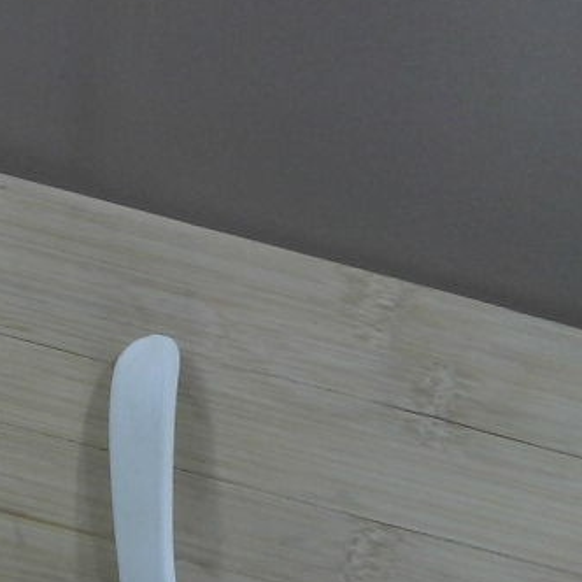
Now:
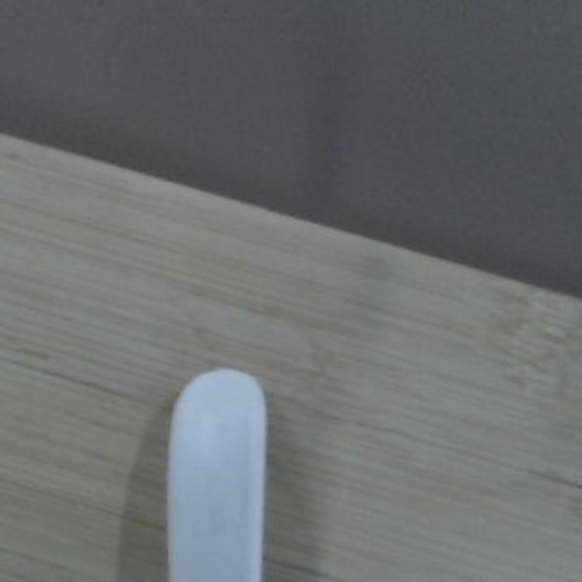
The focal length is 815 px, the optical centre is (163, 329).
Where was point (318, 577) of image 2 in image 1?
[229, 484]
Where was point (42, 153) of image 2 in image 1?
[22, 184]
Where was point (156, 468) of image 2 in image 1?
[110, 409]
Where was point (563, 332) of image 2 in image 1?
[392, 303]
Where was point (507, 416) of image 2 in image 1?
[357, 363]
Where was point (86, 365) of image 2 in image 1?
[57, 335]
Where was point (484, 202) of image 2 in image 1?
[338, 216]
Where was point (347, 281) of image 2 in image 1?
[242, 271]
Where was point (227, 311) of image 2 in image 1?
[157, 294]
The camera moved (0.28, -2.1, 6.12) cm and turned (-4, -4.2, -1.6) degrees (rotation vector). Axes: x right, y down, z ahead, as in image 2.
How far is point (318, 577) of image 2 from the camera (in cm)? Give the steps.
Same point in image 1: (229, 484)
Lens distortion: small
Without the rotation = (229, 484) rotated by (4, 4.2, 1.6) degrees = (285, 429)
Disparity in y = 429 - 577 = -148 px
Pixels from centre = 429 - 329 = 100 px
Depth = (focal length * move down - pixels from centre * move ahead) / disparity = (815 * (-2.1) - 100 * 6.12) / (-148) = (-1711.5 - 612) / (-148) = -2323.5 / (-148) = 15.7 cm
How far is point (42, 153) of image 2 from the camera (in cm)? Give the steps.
Same point in image 1: (22, 184)
Lens distortion: small
Without the rotation = (22, 184) rotated by (4, 4.2, 1.6) degrees = (86, 123)
Disparity in x = 86 - 42 = 44 px
Pixels from centre = 86 - 163 = -77 px
Depth = (focal length * move right - pixels from centre * move ahead) / disparity = (815 * 0.28 - (-77) * 6.12) / 44 = (228.2 - (-471.24)) / 44 = 699.44 / 44 = 15.9 cm
